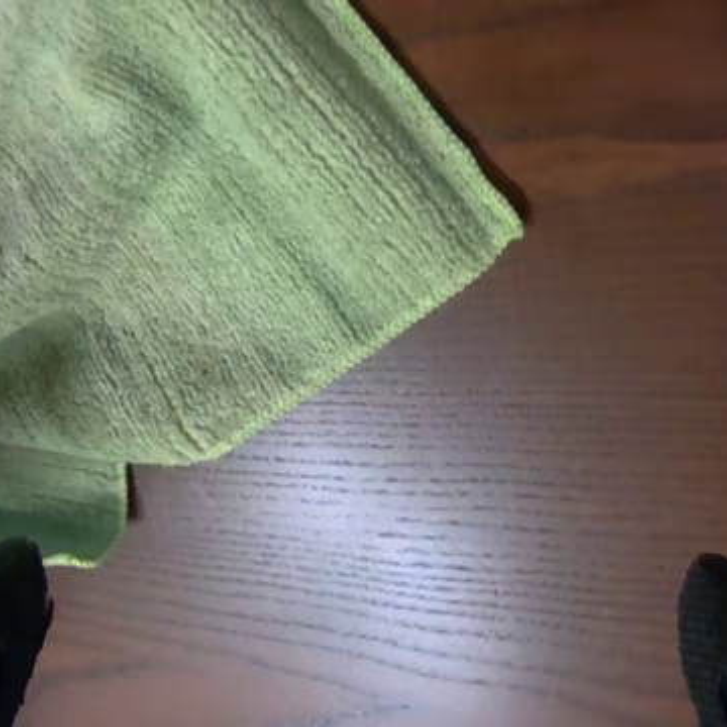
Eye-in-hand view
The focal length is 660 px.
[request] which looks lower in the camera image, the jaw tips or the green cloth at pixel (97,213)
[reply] the jaw tips
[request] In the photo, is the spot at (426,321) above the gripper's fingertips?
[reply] yes
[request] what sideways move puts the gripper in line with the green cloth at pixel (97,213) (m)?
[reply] left: 0.09 meters
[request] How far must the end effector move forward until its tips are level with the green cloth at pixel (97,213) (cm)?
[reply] around 15 centimeters
